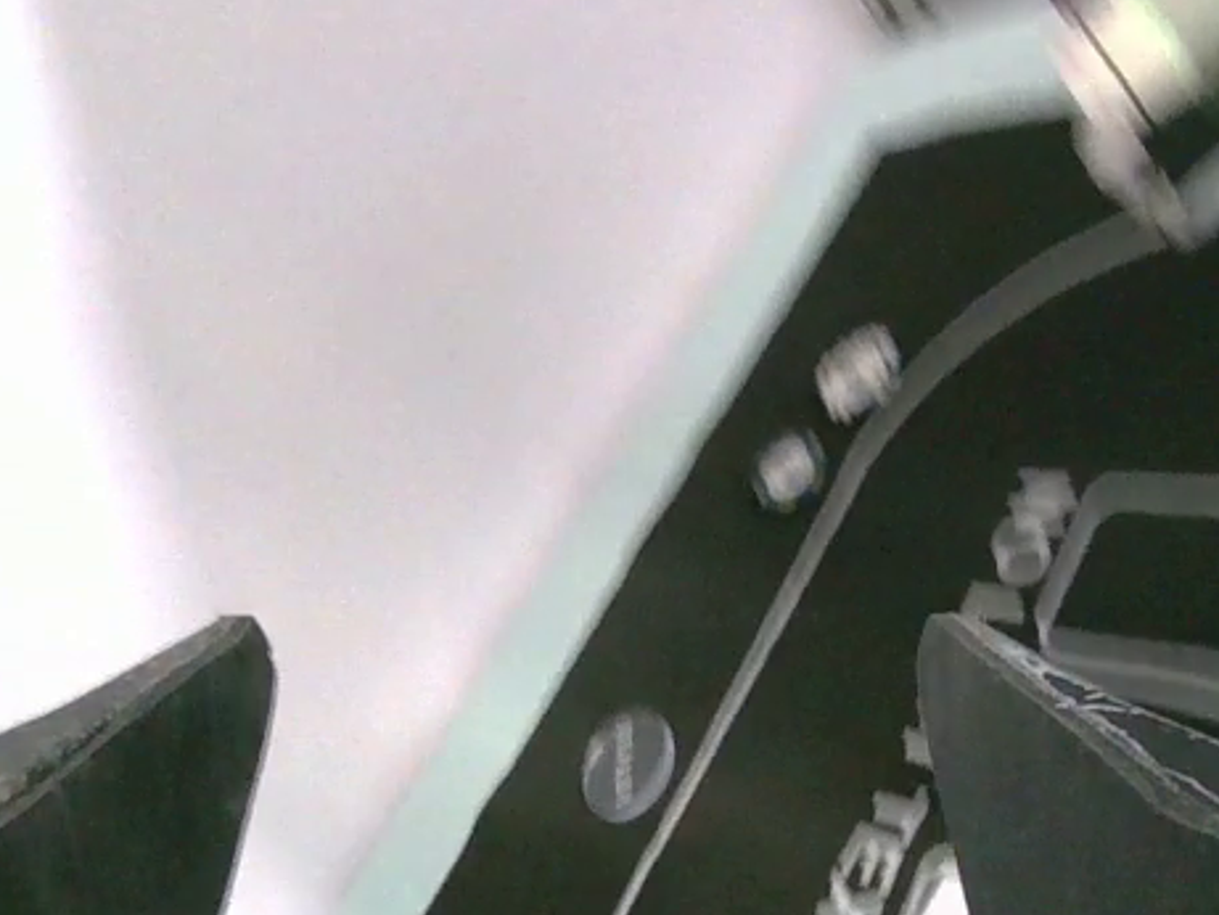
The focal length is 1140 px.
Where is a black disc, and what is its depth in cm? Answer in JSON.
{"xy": [630, 765], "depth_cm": 52.6}
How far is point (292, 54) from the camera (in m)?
0.571
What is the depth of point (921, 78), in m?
0.729
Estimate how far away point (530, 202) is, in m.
0.663
